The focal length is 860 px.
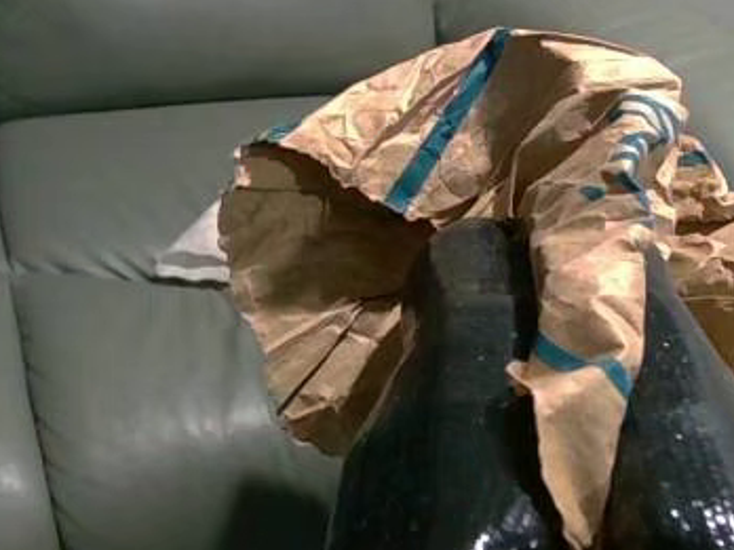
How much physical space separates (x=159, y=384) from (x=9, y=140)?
0.37m

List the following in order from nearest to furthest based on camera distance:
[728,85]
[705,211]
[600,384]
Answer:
1. [600,384]
2. [705,211]
3. [728,85]

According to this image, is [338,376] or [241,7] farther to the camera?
[241,7]

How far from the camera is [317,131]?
11.1 cm

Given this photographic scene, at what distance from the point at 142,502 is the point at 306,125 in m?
0.48

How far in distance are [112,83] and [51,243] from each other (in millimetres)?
228

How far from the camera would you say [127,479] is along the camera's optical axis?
0.55m

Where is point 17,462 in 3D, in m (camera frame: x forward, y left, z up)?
(0.542, 0.202, -0.108)

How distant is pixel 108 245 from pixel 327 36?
35.2 centimetres

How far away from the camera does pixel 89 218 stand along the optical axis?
2.403 feet

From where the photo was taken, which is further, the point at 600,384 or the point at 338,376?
the point at 338,376

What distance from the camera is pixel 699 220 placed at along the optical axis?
11.2cm

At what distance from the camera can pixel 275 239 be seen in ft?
0.39

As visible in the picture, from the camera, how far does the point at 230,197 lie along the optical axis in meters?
0.12

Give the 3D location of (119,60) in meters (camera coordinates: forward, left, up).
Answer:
(0.856, 0.240, 0.211)

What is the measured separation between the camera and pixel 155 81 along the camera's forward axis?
0.87m

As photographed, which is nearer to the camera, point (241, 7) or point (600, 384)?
point (600, 384)

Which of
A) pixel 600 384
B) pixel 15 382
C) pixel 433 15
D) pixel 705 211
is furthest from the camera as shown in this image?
pixel 433 15

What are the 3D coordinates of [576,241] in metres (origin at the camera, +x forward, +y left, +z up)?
(0.077, -0.019, 0.003)

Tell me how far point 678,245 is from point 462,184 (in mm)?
30

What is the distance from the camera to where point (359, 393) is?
0.378 feet

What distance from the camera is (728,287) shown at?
4.16 inches
